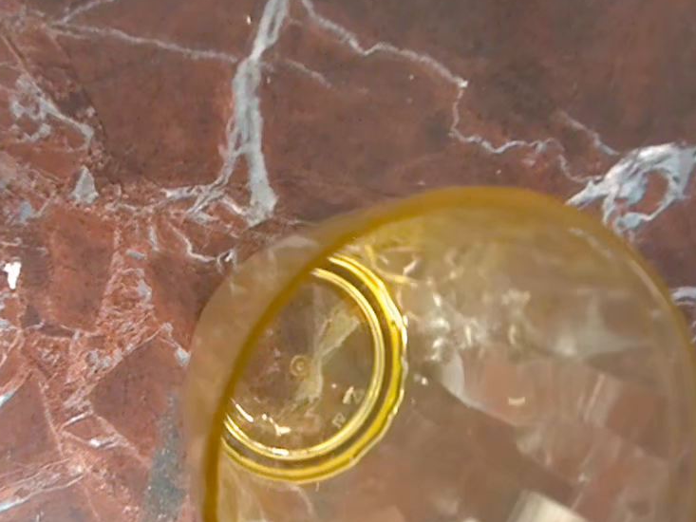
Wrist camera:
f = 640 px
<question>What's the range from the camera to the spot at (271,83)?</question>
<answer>18.4 cm.</answer>
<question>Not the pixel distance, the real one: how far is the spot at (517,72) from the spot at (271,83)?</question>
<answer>7.6 cm.</answer>
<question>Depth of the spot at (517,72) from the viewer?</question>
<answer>21.3 cm.</answer>
